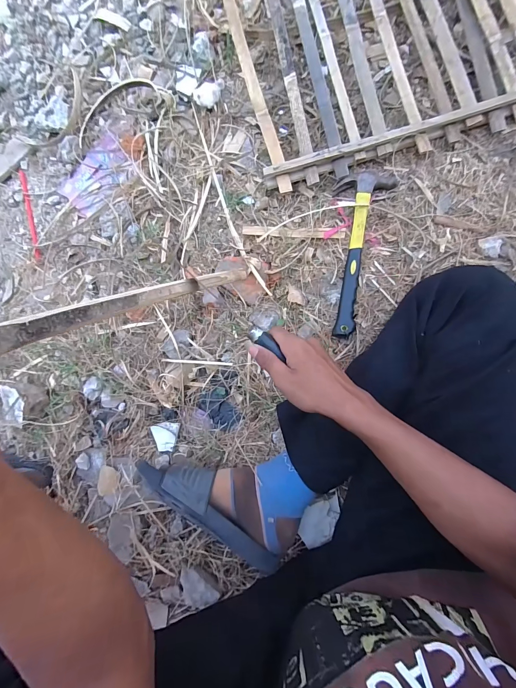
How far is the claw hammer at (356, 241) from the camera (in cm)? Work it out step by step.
Opposite edges: (381, 174), (333, 336)
Real span parallel to the image plane ≈ 26.7 cm
Apparent span = √((381 - 333)² + (336 - 174)²) = 169 px
Focal length ≈ 310 px
Distance = focal length × real span / apparent span = 310 × 26.7 / 169 = 49.0 cm
